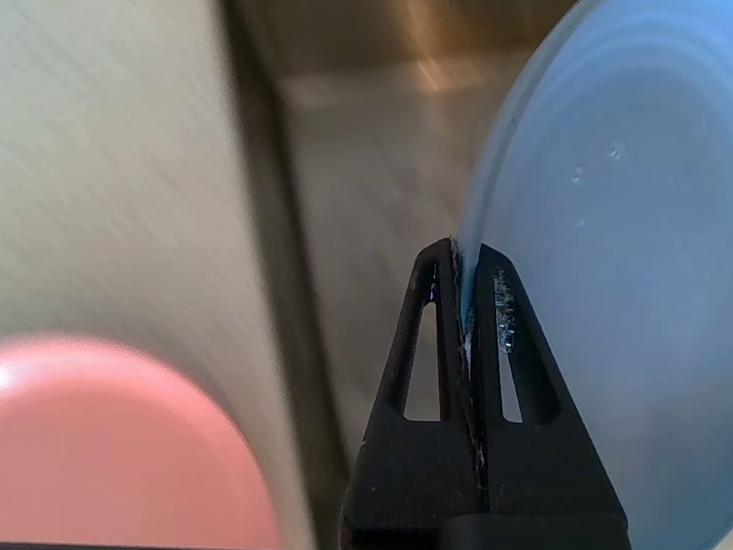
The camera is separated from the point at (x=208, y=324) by 29.2 cm.
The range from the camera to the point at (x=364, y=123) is 54.6 cm.
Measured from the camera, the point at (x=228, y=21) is 34.6 cm away.
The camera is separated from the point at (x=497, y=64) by 54.1 cm.
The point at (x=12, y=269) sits 29.4 cm from the camera.
